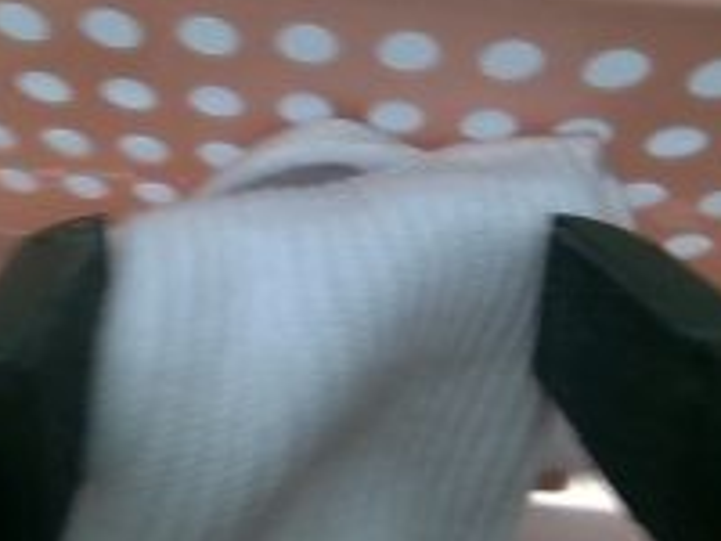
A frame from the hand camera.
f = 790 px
depth check: point (41, 236) beyond point (48, 441)?
Answer:
Yes.
Report the depth value at the white ribbed cloth at pixel (322, 394).
Answer:
9.0 cm.
Determine the distance from the white ribbed cloth at pixel (322, 394) to point (52, 308).
Answer:
3.2 cm.
Point (52, 308) — depth?
Answer:
7.2 cm.
Which one is closer up, point (264, 16) or point (102, 304)?
Answer:
Point (102, 304).
Need depth of point (95, 351) from the camera.
Answer:
8.4 cm.
How far back from the lens is point (344, 52)?
Answer:
11.7 cm.
